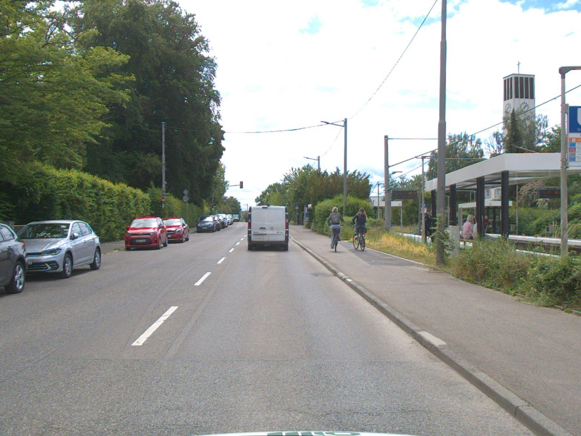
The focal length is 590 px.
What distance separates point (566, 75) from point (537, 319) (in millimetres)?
5812

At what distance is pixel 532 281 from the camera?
38.0ft

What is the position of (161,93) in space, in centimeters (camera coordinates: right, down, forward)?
(-1526, -1406, 6918)

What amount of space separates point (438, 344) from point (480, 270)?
7527mm

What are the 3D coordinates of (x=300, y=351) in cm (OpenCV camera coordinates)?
(12, 149, 685)

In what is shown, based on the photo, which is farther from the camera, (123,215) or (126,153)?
(126,153)

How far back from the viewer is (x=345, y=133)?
48746 mm

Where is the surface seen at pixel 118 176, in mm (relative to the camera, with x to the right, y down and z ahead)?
(-16346, -3753, 55543)

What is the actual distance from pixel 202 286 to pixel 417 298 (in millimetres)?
4863

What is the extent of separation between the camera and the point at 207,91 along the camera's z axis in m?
66.3

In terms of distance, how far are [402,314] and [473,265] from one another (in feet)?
19.4

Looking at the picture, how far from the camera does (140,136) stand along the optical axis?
62.4m

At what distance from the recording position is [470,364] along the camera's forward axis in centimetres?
593

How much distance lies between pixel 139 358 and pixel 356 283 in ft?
24.0

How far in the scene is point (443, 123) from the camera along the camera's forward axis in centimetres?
1739

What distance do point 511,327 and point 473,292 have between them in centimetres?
395

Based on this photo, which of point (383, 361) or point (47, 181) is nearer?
point (383, 361)

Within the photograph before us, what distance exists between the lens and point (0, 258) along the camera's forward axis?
36.0 feet

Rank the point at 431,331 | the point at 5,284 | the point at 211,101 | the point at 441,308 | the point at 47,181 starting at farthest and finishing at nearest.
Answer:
the point at 211,101, the point at 47,181, the point at 5,284, the point at 441,308, the point at 431,331

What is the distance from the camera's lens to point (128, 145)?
2629 inches

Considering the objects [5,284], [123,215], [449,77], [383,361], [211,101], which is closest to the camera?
[383,361]

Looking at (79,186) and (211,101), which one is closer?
(79,186)

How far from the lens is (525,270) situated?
12.0 m
